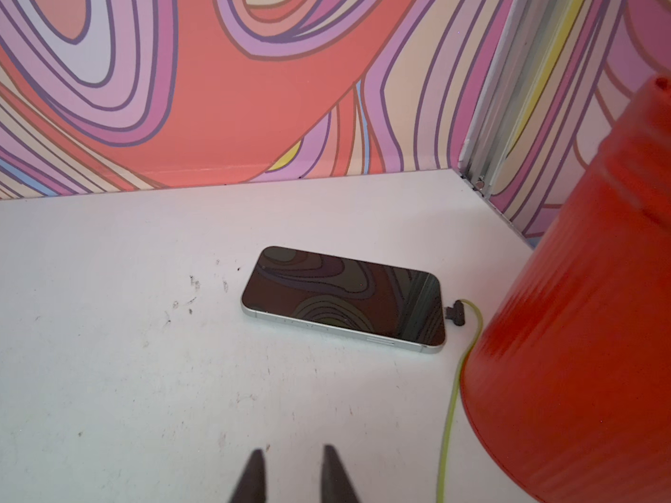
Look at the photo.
Q: How much reach is still needed along the approach axis to get level with the plug at [456, 314]?
A: 13.8 cm
Q: whats the distance to the silver-edged phone at [343, 299] from the gripper fingers
A: 15.5 cm
Q: Tell me if the plug at [456, 314] is further right than the fingers. True or false?
A: true
